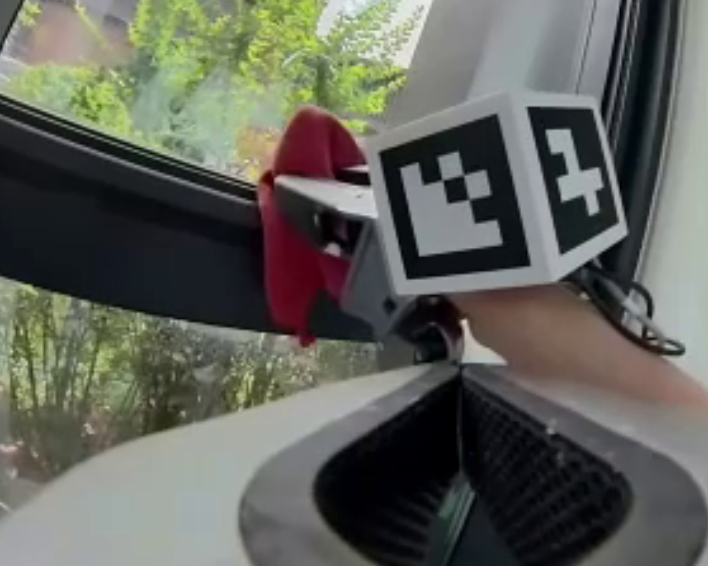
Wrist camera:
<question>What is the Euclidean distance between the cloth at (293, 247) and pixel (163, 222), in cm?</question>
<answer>8.7</answer>
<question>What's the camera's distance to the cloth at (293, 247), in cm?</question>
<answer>25.6</answer>
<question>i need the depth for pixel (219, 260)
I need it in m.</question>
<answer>0.275</answer>
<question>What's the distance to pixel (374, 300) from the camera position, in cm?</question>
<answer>16.6</answer>
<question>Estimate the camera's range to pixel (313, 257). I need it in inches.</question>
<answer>10.2</answer>
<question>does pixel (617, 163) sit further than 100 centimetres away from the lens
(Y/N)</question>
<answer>N.</answer>
